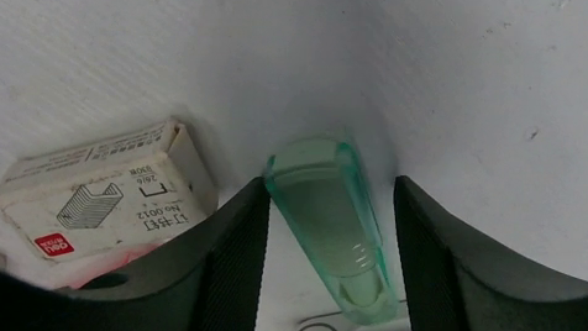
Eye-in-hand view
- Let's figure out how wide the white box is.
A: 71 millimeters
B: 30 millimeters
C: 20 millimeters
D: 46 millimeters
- B: 30 millimeters
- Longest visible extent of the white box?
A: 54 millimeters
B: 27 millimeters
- A: 54 millimeters
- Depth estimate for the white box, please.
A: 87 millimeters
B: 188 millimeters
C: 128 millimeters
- C: 128 millimeters
